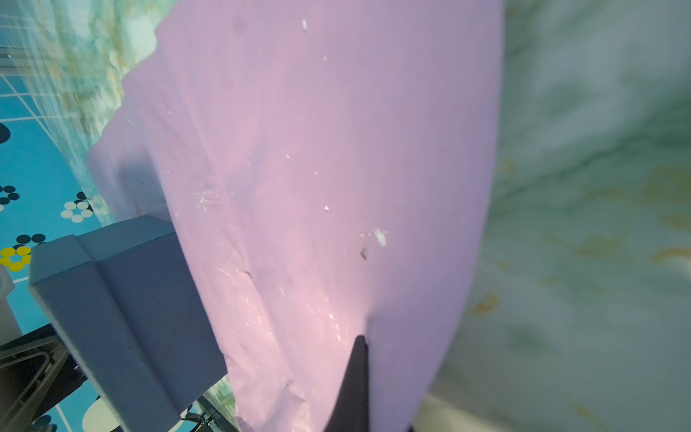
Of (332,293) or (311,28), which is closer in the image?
(311,28)

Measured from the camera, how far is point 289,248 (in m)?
0.099

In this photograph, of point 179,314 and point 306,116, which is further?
point 179,314

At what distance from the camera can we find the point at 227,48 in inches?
3.12

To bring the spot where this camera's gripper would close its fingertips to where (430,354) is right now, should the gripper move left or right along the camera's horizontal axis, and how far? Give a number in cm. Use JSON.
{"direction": "right", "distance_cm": 2.3}

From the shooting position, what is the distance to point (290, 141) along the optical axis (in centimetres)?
7.7

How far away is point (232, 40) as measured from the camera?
3.04 inches

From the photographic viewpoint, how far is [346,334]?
10.0 centimetres

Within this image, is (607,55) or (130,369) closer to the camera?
(607,55)

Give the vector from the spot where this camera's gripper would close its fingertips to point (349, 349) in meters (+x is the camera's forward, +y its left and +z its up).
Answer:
(0.008, 0.006, -0.005)

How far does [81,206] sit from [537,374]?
2.840ft

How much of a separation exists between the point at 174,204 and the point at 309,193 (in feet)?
0.404

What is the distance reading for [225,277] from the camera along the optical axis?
5.74 inches

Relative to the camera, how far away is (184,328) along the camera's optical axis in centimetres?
18.5

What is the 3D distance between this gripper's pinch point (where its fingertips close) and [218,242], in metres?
0.096

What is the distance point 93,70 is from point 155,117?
11.1 cm

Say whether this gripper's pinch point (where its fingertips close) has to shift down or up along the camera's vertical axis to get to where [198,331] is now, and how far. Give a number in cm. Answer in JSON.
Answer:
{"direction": "down", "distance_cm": 4.0}

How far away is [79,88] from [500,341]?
373mm

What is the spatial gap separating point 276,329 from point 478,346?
104mm

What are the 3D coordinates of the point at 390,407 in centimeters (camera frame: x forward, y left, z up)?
(10.0, -1.0, -7.7)

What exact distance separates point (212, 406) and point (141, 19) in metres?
0.588

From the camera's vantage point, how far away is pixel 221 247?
133 mm

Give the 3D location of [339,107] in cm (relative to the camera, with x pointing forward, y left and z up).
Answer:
(6.4, 0.7, 2.6)

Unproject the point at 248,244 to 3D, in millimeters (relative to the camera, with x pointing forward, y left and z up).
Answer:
(115, 56, -16)

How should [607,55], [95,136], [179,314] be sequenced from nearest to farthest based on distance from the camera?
[607,55], [179,314], [95,136]

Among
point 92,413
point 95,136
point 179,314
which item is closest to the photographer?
point 179,314

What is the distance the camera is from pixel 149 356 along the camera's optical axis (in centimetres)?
17.0
